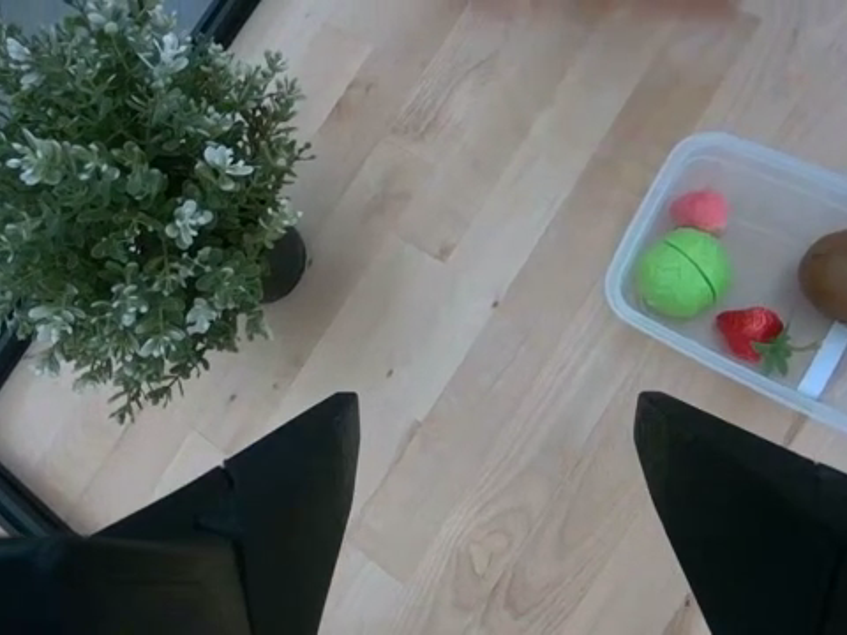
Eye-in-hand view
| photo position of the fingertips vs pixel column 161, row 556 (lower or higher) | Higher. |
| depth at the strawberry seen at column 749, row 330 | 12.8 inches. |
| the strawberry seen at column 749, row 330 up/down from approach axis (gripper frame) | 2.3 inches down. |
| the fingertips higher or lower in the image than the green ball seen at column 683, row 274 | Lower. |
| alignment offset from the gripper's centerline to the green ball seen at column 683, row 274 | 4.8 inches to the right, 1.1 inches down. |
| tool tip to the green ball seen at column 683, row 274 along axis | 8.6 inches. |
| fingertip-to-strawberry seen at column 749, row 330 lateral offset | 6.3 inches to the right. |
